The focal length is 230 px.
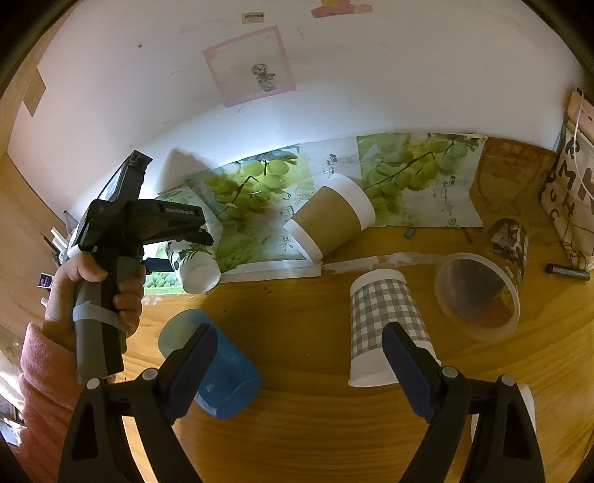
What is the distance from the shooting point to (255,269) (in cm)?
27.9

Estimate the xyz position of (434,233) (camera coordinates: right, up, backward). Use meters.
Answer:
(0.159, 0.035, -0.238)

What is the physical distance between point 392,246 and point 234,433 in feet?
0.872

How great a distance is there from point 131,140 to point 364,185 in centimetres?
30.2

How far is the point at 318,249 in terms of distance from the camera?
0.738 feet

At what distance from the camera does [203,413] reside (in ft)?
0.639

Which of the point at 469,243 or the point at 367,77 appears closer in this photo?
the point at 367,77

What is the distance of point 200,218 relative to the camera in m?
0.215

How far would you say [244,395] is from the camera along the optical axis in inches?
6.78

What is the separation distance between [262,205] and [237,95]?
0.155 metres

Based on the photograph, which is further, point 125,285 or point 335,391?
point 335,391

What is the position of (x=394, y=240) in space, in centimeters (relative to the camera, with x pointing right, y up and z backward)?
(10.8, 2.5, -24.9)

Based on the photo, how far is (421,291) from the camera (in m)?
0.208

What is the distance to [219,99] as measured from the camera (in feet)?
0.566

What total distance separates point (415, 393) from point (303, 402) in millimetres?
142

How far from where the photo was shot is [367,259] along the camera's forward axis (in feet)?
0.806

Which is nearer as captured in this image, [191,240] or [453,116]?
[453,116]
